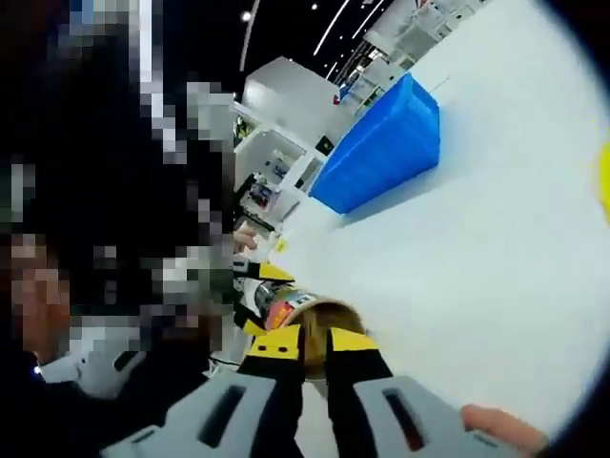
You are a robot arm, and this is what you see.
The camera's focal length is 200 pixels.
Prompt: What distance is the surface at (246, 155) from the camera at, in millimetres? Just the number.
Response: 1284

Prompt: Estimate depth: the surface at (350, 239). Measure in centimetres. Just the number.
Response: 27.8

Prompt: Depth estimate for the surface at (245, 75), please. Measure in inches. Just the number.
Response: 98.8

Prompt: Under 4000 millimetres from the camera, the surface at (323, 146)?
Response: Yes

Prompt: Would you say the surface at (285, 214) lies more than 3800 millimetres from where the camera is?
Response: No

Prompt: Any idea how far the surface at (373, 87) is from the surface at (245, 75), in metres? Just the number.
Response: 2.137

